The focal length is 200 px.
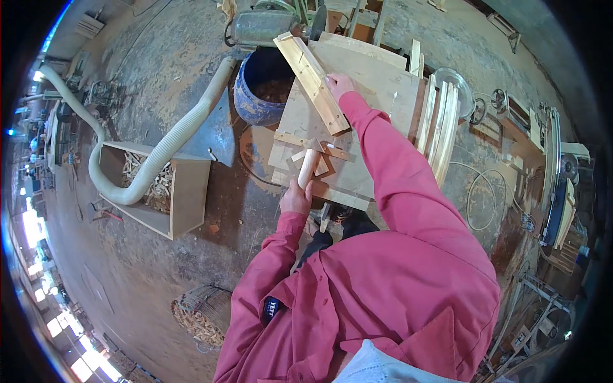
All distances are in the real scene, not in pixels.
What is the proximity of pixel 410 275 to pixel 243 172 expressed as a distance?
1455 mm

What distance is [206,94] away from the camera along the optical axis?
1.153 metres

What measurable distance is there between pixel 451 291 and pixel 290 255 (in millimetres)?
399

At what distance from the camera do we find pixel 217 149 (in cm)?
150.5

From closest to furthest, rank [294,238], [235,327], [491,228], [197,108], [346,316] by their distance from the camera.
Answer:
[346,316] → [235,327] → [294,238] → [197,108] → [491,228]

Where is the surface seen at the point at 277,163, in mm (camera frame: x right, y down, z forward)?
(-97, -97, 628)

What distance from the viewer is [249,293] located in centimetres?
34.9

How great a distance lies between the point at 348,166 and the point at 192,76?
1.805 meters

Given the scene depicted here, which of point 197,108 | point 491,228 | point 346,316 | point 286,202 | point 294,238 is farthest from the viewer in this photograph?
point 491,228

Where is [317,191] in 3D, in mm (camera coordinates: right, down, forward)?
(31, -5, 652)

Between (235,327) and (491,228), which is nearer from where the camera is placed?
(235,327)

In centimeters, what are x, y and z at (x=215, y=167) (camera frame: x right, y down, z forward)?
(-76.7, -21.3, 151.2)

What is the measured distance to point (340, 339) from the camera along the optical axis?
0.602ft

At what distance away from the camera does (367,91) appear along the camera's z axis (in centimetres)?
56.9

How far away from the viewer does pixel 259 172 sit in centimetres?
150.2

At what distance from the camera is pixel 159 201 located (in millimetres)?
1353

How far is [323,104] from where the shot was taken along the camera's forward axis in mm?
574

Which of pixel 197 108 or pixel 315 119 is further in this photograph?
pixel 197 108

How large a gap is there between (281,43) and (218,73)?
1.000 metres

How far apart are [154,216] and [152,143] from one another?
79.2 cm

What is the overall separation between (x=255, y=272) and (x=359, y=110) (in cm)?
46.4

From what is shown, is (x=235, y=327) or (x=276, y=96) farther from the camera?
(x=276, y=96)

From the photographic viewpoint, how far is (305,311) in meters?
0.274
